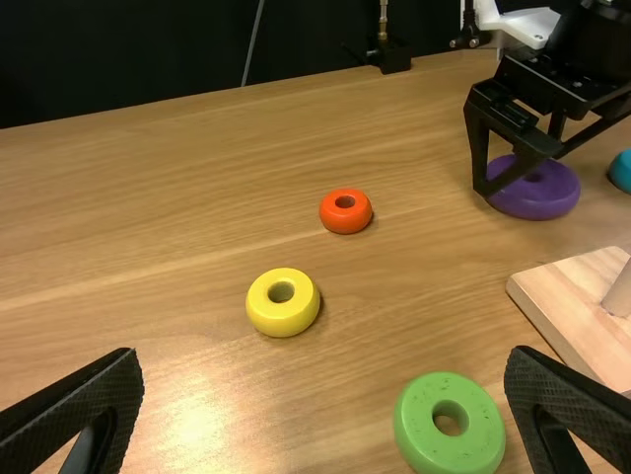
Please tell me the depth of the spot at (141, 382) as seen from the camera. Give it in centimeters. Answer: The distance from the camera to the spot at (141, 382) is 8.2 cm.
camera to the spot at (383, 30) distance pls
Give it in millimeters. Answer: From where the picture was taken, the spot at (383, 30) is about 577 mm away.
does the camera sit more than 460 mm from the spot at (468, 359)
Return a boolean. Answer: False
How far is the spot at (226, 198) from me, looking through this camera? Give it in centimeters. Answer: The z-distance from the camera to the spot at (226, 198) is 36.6 cm.
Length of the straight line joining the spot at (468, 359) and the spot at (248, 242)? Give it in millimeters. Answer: The estimated distance from the spot at (248, 242) to the spot at (468, 359) is 185 mm.
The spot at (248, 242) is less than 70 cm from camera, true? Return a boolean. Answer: True
